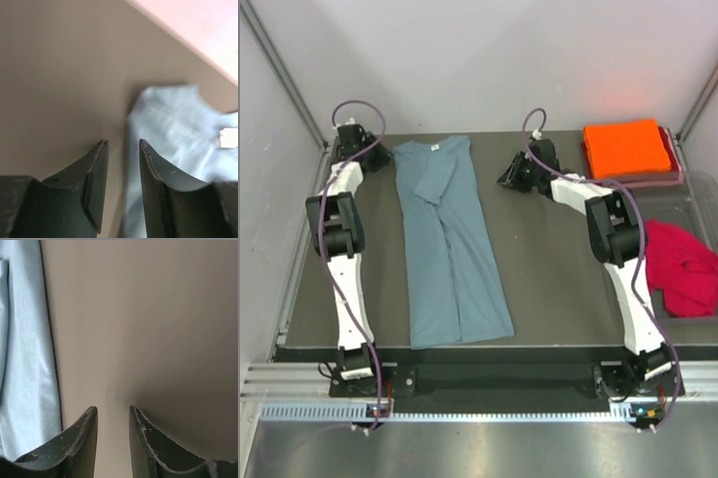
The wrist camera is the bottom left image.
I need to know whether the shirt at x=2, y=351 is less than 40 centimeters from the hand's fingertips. Yes.
